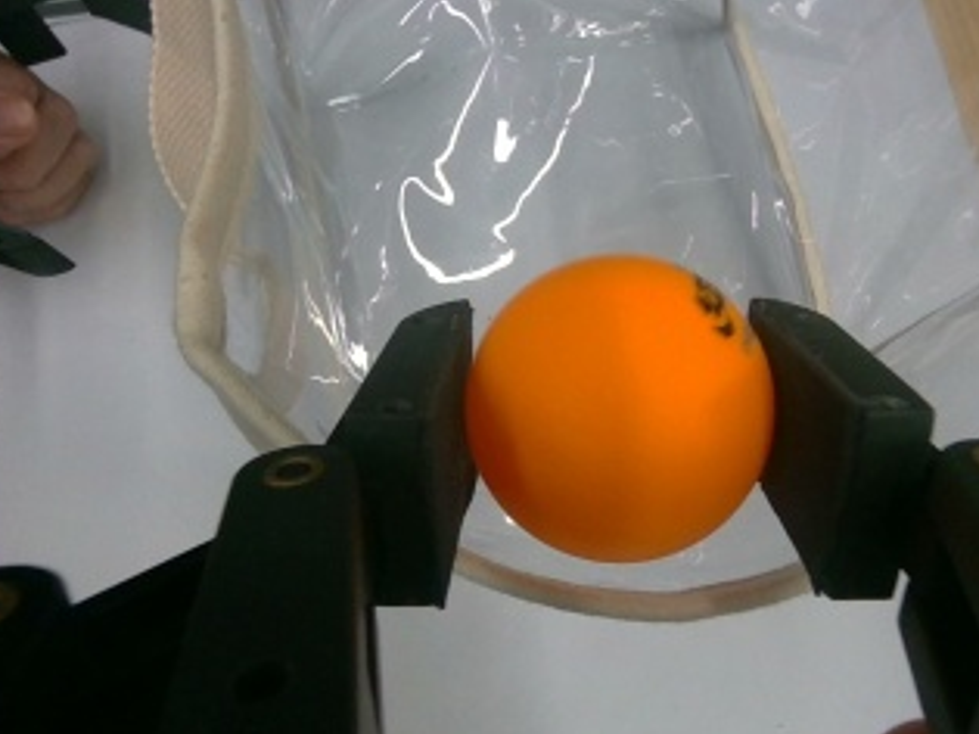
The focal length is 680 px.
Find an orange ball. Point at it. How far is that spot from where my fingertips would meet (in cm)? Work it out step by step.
Where the fingertips would meet: pixel (614, 409), depth ~ 11.2 cm
Orange ball: pixel (620, 387), depth ~ 8.2 cm
Forward = object depth - fingertip depth = 8.2 - 11.2 = -3.0 cm
Right of the fingertips ~ -0.2 cm
Down from the fingertips ~ -0.4 cm
Total distance = sqrt(forward**2 + right**2 + down**2) = sqrt((-3.0)**2 + (-0.2)**2 + (-0.4)**2) = 3.0 cm
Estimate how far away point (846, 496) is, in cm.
7.7
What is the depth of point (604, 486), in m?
0.083
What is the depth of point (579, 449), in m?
0.083
